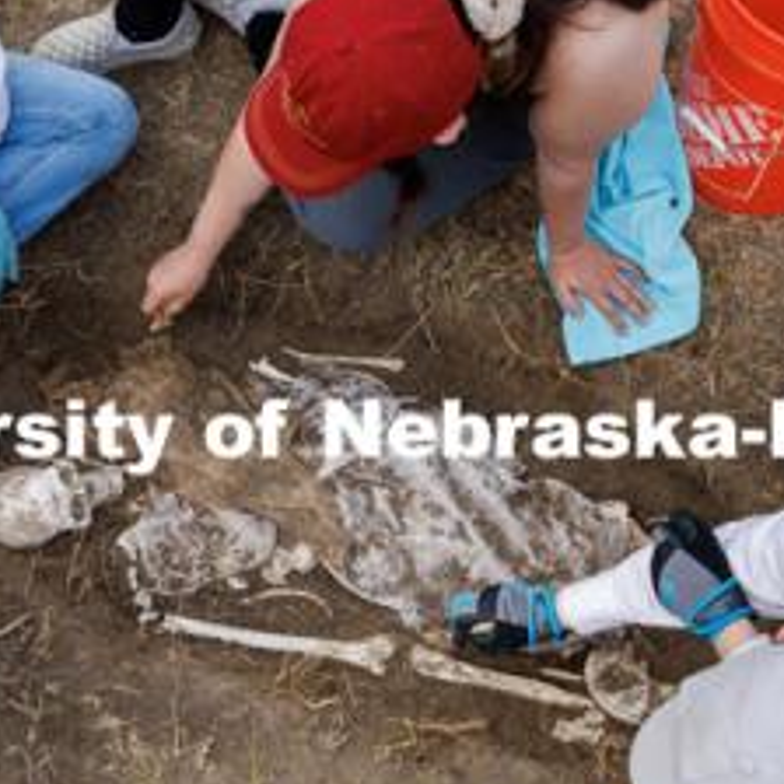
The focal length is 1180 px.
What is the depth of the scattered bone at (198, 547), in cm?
254.7
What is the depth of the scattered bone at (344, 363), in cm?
276.0
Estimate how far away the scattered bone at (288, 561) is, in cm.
257.6
